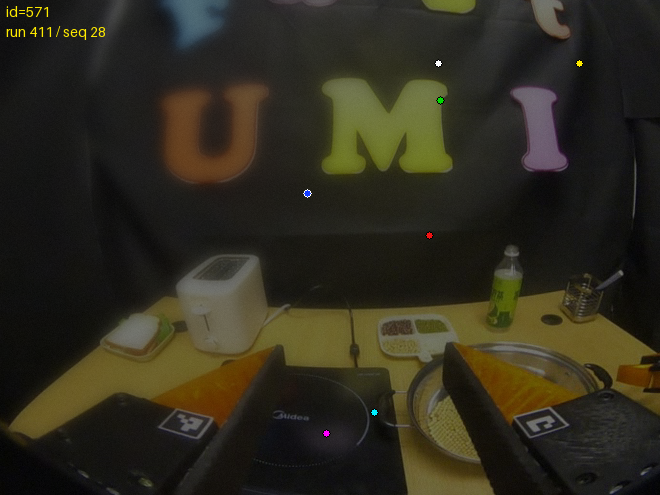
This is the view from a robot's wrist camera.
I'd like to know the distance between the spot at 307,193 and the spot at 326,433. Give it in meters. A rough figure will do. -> 0.62 m
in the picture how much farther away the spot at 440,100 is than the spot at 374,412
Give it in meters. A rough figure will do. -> 0.35 m
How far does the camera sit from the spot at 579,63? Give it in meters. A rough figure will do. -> 0.54 m
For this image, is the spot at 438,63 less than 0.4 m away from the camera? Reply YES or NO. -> NO
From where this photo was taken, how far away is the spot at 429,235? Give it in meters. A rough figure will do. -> 0.76 m
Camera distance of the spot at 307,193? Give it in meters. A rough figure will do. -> 0.76 m
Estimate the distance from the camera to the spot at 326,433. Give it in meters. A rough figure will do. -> 0.30 m
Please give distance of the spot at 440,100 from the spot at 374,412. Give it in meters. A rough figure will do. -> 0.80 m
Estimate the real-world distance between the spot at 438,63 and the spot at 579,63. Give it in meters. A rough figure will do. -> 0.49 m
